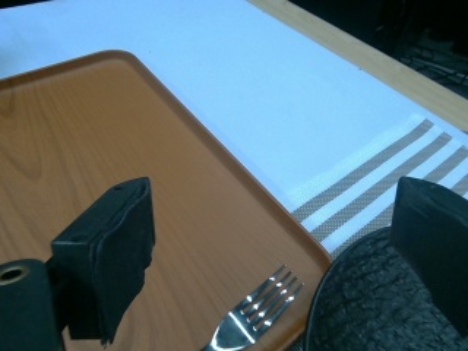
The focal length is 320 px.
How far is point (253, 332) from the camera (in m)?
0.202
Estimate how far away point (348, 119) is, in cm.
35.4
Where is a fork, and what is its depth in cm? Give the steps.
Location: (249, 319)
Edge pixels: (239, 303), (266, 330)
Apparent size = √((266 − 239)² + (330 − 303)²) = 38 px
True size ≈ 2.4 cm
Distance from the camera = focal length × true size / apparent size = 320 × 2.4 / 38 = 20.2 cm
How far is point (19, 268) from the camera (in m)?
0.061
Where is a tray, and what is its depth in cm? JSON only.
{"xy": [75, 127], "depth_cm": 31.6}
